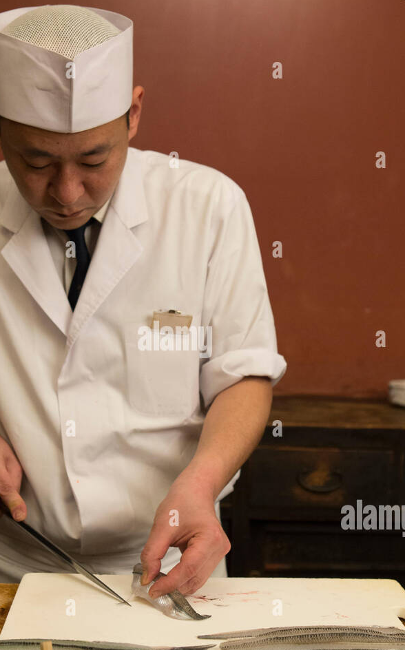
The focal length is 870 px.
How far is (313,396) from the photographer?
315cm

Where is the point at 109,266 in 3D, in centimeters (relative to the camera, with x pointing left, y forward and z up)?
(18, 169, 11)

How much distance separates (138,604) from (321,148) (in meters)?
2.15

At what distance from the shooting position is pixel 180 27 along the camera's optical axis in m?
3.05

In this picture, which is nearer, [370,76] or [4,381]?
[4,381]

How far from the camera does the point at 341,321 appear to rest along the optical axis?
124 inches

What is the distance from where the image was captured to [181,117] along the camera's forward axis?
10.1 ft

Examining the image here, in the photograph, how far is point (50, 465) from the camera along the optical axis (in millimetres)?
1648

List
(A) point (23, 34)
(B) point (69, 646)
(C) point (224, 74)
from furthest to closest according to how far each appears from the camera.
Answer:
1. (C) point (224, 74)
2. (A) point (23, 34)
3. (B) point (69, 646)

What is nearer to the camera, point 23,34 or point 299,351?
point 23,34

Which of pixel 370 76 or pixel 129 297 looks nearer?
pixel 129 297

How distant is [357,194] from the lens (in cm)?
313

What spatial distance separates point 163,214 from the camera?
1.78 meters

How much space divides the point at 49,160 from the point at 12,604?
71 centimetres

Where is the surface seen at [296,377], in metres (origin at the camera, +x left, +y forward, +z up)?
(-0.34, 3.17, -0.19)

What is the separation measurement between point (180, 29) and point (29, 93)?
5.74 feet

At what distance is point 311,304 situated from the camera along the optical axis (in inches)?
124

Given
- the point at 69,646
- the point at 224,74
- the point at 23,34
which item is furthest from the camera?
the point at 224,74

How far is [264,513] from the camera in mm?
2675

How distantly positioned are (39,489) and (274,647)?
66 cm

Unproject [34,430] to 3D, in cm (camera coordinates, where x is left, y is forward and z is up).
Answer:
(33, 167, -20)

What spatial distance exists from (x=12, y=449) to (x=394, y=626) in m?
0.80

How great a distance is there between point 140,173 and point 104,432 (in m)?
0.54
